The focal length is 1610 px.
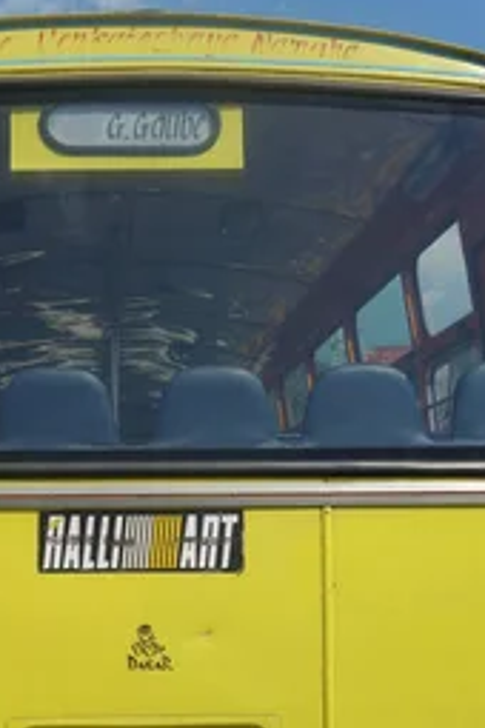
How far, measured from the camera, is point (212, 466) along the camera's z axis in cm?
384

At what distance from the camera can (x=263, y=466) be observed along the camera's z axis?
385 centimetres

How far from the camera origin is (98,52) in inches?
168

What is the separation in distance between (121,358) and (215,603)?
2.41ft

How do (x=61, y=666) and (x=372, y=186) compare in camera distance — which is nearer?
(x=61, y=666)

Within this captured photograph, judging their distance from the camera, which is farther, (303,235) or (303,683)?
(303,235)

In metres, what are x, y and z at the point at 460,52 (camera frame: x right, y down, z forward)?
(0.57, -0.82, 4.38)

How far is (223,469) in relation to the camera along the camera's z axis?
3.83 meters

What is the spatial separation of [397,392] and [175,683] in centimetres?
99

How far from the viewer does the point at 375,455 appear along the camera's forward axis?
3928mm

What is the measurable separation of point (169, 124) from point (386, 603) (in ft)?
4.51

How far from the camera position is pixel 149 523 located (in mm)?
3790

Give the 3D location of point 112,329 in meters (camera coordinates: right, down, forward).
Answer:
(-0.34, -0.09, 4.19)

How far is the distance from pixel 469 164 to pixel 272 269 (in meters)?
0.62

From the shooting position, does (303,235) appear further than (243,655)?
Yes

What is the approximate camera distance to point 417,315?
15.6 feet

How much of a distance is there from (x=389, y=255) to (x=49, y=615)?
1584 millimetres

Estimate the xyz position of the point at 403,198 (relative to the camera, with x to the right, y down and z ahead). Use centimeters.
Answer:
(44, -45, 450)

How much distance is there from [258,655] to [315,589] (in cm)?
21

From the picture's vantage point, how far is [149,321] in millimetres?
4242

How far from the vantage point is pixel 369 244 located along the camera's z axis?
4.71 meters
